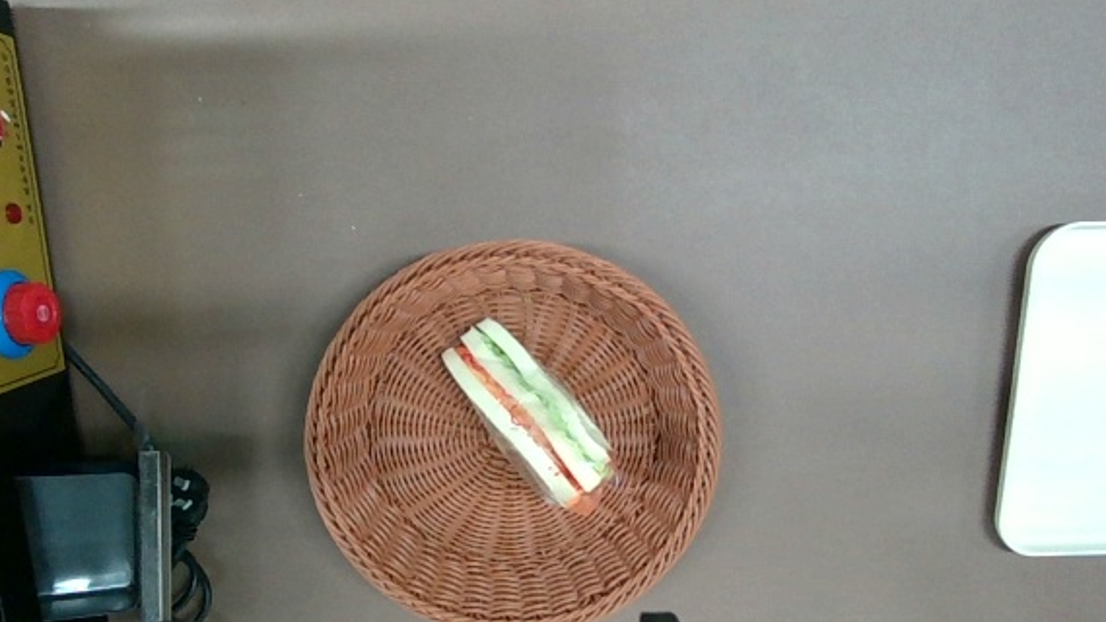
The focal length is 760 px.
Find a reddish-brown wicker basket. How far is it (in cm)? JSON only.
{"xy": [426, 508], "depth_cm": 58.6}
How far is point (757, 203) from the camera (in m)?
0.550
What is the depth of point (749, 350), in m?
0.574
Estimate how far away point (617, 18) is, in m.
0.522
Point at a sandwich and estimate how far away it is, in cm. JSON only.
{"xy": [525, 409], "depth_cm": 48.8}
